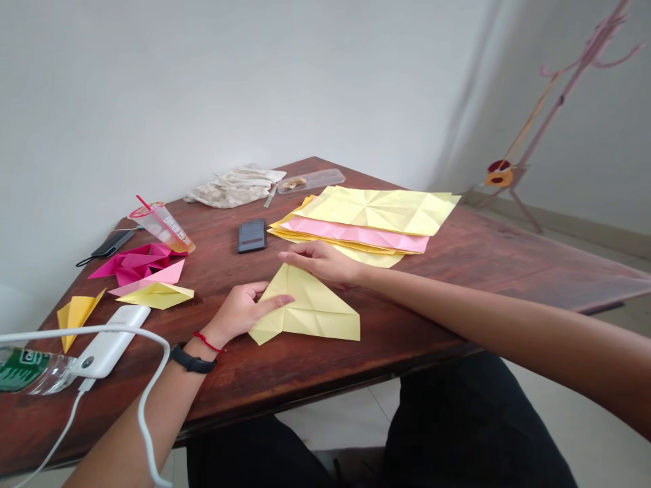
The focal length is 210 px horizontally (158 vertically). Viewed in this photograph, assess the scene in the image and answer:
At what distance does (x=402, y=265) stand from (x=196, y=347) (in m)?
0.353

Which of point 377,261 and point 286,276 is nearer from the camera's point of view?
point 286,276

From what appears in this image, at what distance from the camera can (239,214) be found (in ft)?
2.041

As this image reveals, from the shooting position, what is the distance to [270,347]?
0.982 feet

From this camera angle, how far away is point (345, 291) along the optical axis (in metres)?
0.370

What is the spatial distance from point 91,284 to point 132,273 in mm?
157

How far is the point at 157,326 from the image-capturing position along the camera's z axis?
31.8 centimetres

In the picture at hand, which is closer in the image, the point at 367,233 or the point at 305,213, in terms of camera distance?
the point at 367,233

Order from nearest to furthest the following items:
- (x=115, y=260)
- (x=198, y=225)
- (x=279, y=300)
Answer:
(x=279, y=300), (x=115, y=260), (x=198, y=225)

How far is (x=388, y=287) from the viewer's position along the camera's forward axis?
0.305m

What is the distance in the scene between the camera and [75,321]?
0.310m

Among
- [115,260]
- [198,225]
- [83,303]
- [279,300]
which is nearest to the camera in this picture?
[279,300]

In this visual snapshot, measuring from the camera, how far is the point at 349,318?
31.6cm

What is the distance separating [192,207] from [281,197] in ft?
1.186

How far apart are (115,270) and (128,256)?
0.081 metres

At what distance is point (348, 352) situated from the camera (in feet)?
0.983

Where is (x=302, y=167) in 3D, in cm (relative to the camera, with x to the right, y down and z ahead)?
(-9.1, -39.8, 83.5)

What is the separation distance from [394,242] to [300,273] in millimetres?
207

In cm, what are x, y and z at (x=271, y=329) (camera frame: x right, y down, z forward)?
(-7.7, 16.4, 29.7)

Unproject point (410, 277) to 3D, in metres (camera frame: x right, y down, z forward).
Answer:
(0.100, 0.056, 0.313)

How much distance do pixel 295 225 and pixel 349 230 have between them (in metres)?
0.122

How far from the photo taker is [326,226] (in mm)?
493
